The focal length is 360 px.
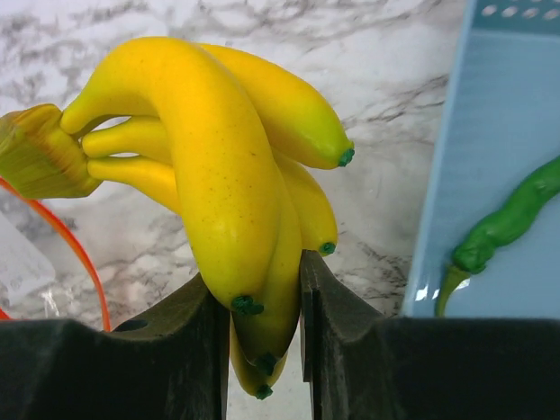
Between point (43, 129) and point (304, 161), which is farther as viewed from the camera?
point (43, 129)

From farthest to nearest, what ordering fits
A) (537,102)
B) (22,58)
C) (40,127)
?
1. (22,58)
2. (537,102)
3. (40,127)

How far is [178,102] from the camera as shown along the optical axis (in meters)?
0.122

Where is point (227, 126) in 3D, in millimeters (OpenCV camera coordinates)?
(-16, -26, 110)

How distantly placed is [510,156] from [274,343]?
0.244 meters

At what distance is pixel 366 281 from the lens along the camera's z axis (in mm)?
264

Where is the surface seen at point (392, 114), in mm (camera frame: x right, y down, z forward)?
(95, -80, 296)

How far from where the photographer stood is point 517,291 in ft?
0.774

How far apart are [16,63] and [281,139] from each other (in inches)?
16.86

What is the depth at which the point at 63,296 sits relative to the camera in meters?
0.313

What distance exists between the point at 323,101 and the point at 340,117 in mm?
168

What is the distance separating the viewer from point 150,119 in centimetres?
17.0

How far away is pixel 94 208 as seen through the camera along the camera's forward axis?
13.06 inches

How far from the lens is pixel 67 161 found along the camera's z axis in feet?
0.624

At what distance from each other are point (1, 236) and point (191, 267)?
0.674 feet

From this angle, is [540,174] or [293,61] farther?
[293,61]

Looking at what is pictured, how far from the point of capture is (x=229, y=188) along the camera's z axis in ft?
0.329

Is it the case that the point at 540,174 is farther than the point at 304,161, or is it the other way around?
the point at 540,174

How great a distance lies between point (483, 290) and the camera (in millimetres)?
240

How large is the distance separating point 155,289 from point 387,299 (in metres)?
0.187

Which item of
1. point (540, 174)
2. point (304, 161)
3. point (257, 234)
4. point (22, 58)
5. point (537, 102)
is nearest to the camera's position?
point (257, 234)

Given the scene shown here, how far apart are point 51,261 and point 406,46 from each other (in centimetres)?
37.6

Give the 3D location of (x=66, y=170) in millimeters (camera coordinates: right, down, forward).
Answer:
(-116, -21, 192)
